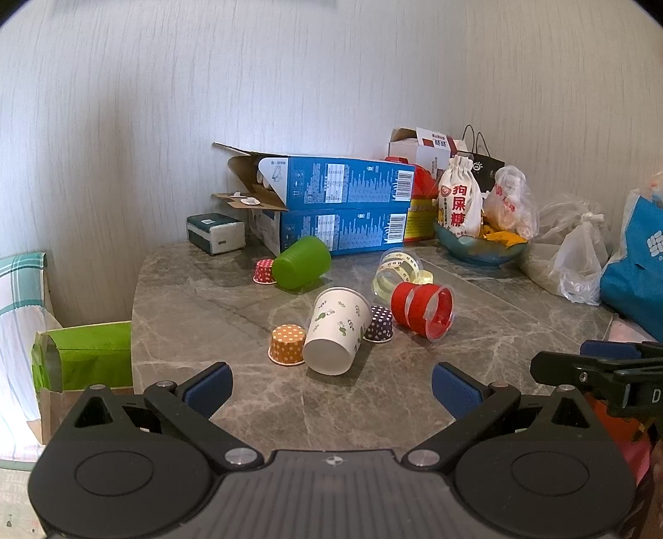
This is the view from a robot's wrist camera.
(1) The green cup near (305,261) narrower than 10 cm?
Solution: yes
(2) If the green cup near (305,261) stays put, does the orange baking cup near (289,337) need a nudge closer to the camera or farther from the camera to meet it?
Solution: farther
